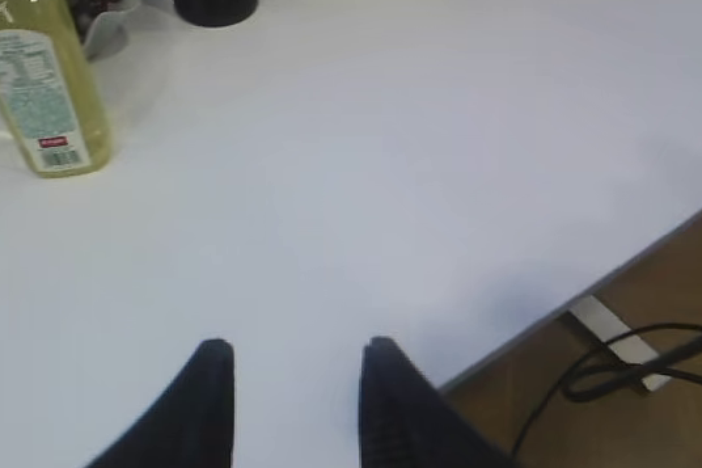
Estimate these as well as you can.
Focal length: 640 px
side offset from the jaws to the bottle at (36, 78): Left: 15.8 centimeters.
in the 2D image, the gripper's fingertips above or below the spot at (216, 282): Below.
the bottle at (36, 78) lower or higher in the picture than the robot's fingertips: Higher.
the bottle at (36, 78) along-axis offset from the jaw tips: 30.1 centimeters.
